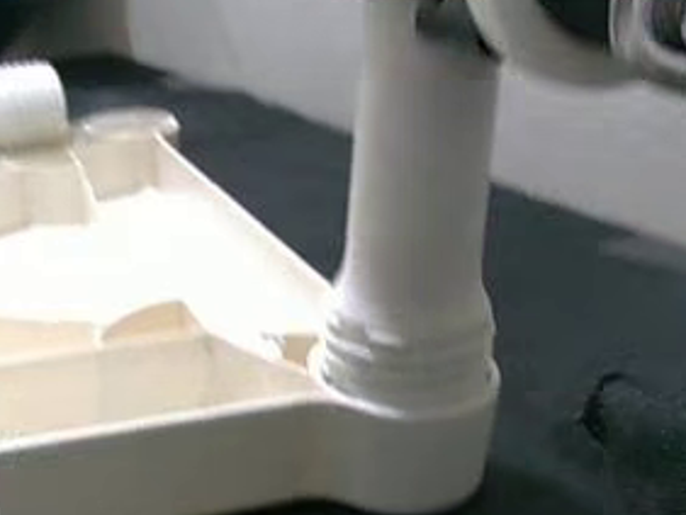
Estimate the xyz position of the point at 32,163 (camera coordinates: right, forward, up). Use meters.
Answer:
(-0.159, 0.501, 0.048)

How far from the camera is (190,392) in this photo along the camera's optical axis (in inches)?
11.60

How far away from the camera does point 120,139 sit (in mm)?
536

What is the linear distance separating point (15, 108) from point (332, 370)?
0.315 m

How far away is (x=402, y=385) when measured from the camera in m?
0.276

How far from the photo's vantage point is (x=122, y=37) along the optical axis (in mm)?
948

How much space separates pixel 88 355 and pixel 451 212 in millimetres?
112

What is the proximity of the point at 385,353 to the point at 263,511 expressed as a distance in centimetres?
5.9

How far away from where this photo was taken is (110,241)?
1.521 feet

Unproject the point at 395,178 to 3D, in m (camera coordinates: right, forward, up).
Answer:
(0.013, 0.266, 0.020)

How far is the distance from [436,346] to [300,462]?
5.1cm

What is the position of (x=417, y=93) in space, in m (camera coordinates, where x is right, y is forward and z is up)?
(0.018, 0.257, 0.040)

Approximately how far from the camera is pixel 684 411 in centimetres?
9.5

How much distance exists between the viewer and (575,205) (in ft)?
2.009

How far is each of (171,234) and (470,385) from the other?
229 mm

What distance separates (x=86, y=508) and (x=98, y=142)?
31.1 cm

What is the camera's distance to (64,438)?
248 millimetres

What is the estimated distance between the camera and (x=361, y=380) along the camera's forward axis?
0.914 ft
